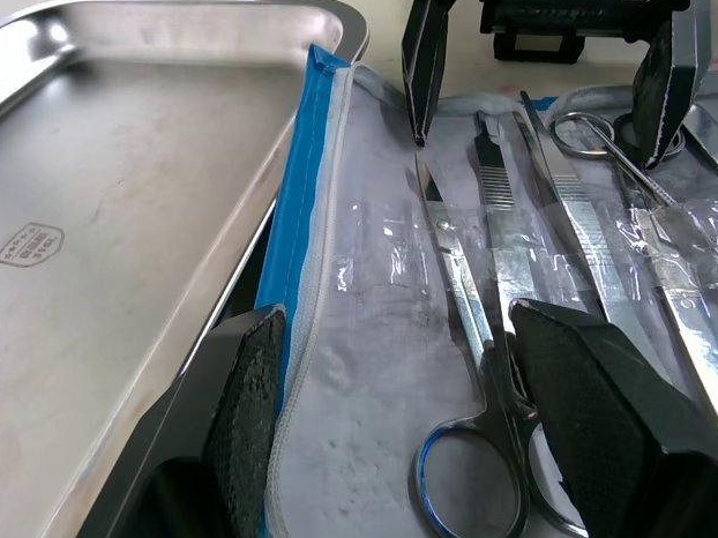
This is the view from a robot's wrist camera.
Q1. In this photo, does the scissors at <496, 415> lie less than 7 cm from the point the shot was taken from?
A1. Nope.

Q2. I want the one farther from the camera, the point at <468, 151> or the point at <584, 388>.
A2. The point at <468, 151>.

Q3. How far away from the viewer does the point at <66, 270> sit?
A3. 15.9 cm.

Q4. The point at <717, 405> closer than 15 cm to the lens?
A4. Yep.

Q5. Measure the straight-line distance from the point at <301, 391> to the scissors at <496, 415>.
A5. 4.3 cm.

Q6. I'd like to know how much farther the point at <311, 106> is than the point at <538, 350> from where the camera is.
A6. 6.6 cm.

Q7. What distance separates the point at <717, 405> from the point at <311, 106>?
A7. 13.4 cm.

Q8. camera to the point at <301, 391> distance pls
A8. 10.2 cm.

